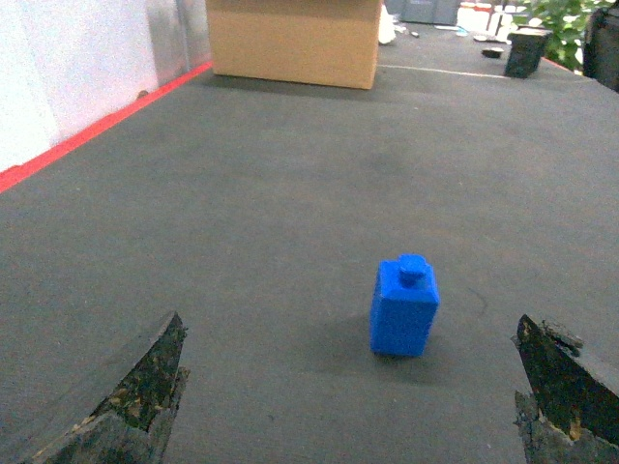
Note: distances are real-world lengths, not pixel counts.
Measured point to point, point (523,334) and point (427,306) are 20.9 cm apart.
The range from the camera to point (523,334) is 9.9 cm.
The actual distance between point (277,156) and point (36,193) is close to 35.9 cm.
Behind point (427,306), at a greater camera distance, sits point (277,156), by 37.5 cm.
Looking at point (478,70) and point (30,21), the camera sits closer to point (30,21).
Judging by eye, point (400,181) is 62.4 cm from the camera.
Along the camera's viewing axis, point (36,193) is 53.8 cm out.
